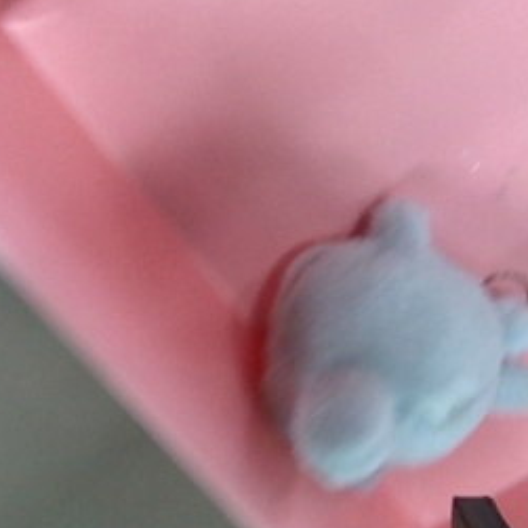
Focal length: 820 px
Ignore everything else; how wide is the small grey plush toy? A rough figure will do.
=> Around 9cm
